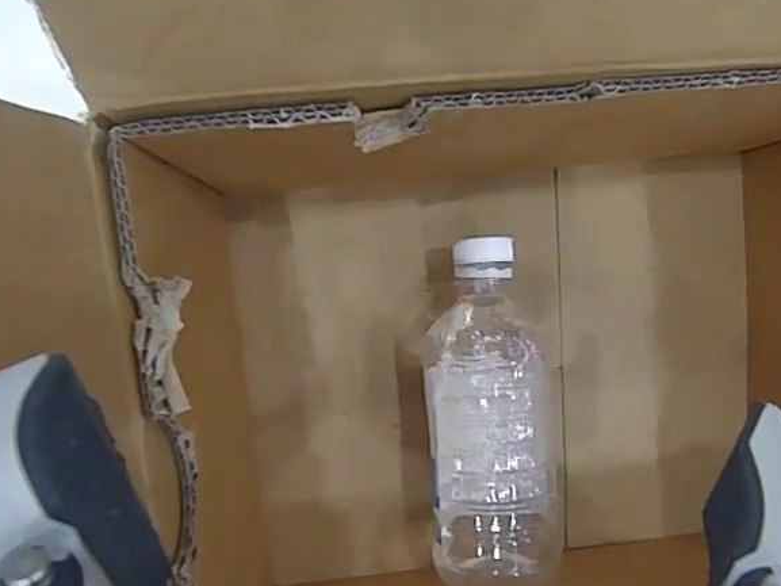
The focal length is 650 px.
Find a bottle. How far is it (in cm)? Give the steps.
Position in the image: (486, 379)
Edge pixels: (429, 421), (549, 416)
Size in pixels = √((549 - 429)² + (421 - 416)²) = 120 px
Actual size ≈ 6.4 cm
Distance from the camera = focal length · actual size / size in pixels = 650 · 6.4 / 120 = 34.7 cm
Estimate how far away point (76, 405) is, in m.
0.109
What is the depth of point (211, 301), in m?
0.292
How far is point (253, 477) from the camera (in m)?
0.351
